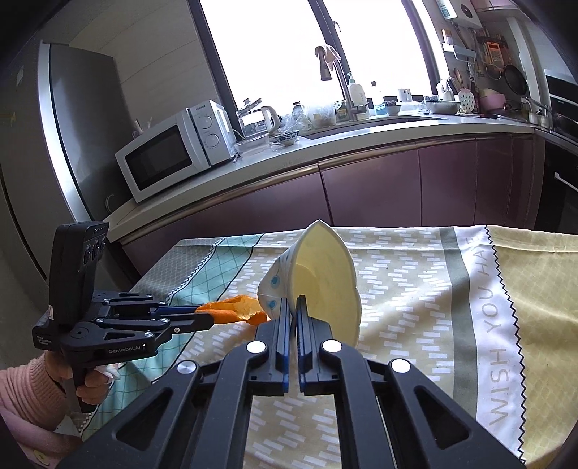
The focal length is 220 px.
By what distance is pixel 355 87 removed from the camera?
867 millimetres

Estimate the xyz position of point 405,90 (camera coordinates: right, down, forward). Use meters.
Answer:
(0.659, -0.910, 0.889)

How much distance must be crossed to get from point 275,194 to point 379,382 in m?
0.591

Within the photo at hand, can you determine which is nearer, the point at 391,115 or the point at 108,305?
the point at 108,305

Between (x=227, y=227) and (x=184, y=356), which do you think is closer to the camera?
(x=184, y=356)

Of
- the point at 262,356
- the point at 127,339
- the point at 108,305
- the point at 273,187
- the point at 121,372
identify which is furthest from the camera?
the point at 273,187

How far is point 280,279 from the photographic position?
0.129 metres

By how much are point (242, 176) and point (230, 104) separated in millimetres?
696

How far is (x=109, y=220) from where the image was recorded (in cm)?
60.4

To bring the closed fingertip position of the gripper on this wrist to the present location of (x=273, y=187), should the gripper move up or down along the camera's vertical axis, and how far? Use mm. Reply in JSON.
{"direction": "up", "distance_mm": 211}

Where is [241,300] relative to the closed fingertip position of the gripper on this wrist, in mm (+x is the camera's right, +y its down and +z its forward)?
(-50, 15, 88)

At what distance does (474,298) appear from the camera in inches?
6.32

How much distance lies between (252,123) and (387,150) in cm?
67.0

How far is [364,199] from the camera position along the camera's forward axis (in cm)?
64.7

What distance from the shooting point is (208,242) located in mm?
419

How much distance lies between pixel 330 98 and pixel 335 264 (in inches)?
42.05

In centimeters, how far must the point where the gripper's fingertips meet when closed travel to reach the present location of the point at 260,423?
10.7

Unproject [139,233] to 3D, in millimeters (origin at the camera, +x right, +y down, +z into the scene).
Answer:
(-501, -56, 615)

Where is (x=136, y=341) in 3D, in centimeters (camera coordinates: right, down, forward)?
(-11.2, 6.7, 12.3)

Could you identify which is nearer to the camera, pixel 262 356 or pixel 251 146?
pixel 262 356

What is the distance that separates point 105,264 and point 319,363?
2.710ft

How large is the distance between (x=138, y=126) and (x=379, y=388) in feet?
3.797

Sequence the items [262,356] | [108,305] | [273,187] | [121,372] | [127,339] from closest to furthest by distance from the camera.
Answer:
[262,356]
[127,339]
[108,305]
[121,372]
[273,187]

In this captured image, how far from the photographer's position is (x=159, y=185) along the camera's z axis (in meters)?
0.728

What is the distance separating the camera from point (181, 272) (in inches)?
14.30

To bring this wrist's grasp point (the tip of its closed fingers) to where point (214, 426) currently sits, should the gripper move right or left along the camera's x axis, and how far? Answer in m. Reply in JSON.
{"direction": "left", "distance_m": 0.021}

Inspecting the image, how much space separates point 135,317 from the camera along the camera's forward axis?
0.182 metres
